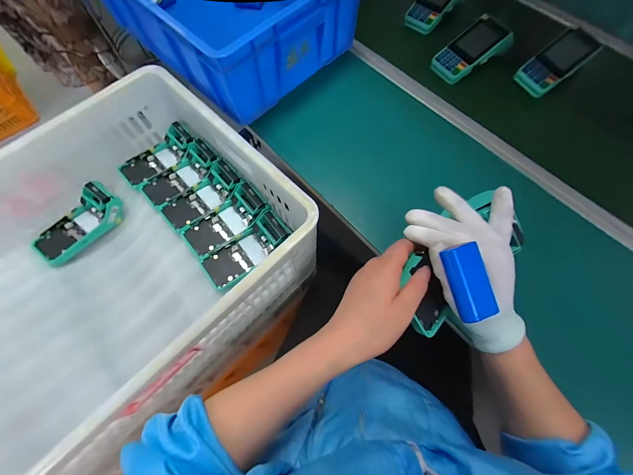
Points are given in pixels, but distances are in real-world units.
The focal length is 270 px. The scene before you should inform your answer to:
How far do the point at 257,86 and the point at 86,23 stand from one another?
47.51 inches

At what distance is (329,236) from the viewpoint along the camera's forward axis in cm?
79.9

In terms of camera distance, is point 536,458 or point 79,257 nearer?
point 536,458

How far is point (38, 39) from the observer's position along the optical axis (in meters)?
1.083

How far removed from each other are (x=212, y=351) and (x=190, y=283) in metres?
0.132

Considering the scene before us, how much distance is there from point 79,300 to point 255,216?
37.4 centimetres

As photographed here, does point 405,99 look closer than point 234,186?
No

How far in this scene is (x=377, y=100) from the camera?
67.1cm

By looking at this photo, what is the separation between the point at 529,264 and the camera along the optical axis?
67.3 cm

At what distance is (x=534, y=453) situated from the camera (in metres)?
0.296

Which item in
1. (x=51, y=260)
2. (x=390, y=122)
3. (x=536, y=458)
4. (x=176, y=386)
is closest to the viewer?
(x=536, y=458)

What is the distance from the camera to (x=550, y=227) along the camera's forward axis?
0.537m

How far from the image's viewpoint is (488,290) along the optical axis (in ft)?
0.787

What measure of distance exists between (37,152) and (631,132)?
0.982 metres

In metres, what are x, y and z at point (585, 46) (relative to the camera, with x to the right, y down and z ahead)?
(0.522, -0.371, 0.525)

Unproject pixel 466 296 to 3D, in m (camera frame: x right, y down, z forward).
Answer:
(0.132, 0.051, 0.238)

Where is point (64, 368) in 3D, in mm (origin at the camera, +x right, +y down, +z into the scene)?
(-441, 228, 473)

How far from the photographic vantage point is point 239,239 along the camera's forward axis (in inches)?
21.64

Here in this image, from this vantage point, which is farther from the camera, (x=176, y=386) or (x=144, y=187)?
(x=144, y=187)

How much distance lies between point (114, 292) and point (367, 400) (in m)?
0.503

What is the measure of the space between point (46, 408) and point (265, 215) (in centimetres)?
47.6

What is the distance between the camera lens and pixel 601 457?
265mm

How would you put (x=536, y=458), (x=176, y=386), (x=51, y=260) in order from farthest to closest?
1. (x=51, y=260)
2. (x=176, y=386)
3. (x=536, y=458)
